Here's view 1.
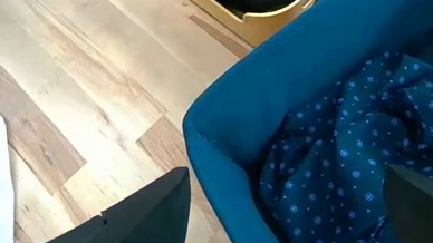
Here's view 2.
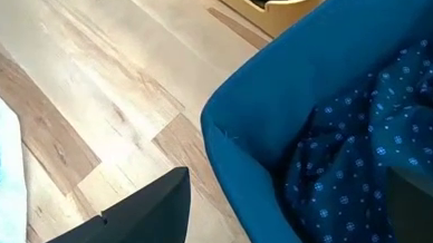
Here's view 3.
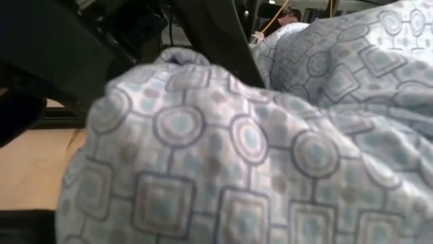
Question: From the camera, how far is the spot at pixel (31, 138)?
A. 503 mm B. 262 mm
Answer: A

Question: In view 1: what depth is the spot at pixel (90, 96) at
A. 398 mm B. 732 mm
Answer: A

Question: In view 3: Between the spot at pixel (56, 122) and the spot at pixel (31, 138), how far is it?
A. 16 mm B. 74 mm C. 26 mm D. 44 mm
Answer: B

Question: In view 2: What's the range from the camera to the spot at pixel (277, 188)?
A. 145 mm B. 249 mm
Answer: B

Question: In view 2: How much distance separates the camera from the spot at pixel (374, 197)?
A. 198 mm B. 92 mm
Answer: A

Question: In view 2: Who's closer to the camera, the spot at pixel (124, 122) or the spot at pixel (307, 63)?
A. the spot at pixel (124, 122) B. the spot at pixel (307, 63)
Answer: B

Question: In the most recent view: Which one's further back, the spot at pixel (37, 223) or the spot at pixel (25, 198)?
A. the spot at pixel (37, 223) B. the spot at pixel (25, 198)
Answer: B

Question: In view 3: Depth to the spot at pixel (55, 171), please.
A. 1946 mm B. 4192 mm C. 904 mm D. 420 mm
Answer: D

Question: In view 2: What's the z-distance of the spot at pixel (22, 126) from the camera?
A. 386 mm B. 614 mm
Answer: A

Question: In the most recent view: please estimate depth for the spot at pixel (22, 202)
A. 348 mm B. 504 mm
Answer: A

